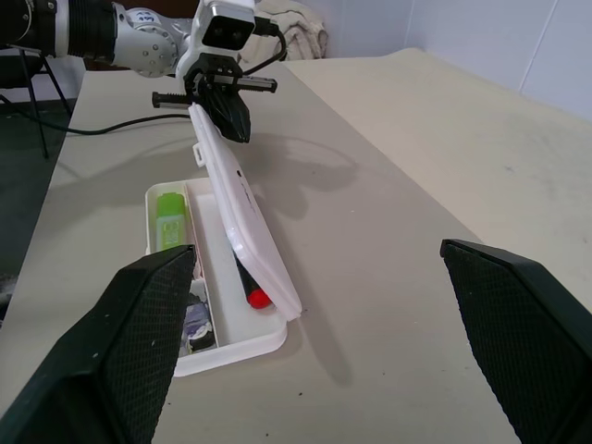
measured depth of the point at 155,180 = 0.394 m
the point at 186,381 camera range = 0.223 m
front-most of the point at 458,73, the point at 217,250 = The point at 217,250
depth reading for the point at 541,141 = 0.524 m
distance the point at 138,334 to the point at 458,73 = 0.866 m
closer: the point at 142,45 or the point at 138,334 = The point at 138,334
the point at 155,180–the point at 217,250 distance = 0.136 m
